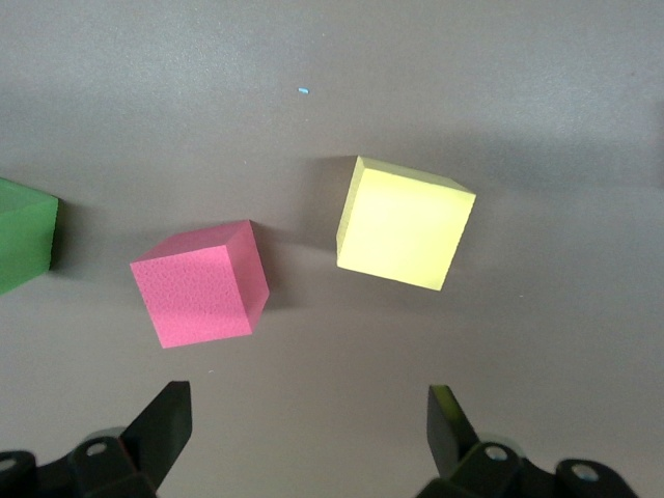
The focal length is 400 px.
The yellow block at (405,224): does the gripper go up or down in its camera picture to point straight at it?
Answer:
Up
how far from the red block at (201,284) are the gripper tips right now
Give it in mm.
Answer:
Roughly 111 mm
What's the camera depth reading for the yellow block at (405,224)? Give it in mm.
Answer:
Roughly 225 mm
Left/right offset of the yellow block at (405,224) with respect to the end effector? Give it in mm.
Answer:
49 mm to the right
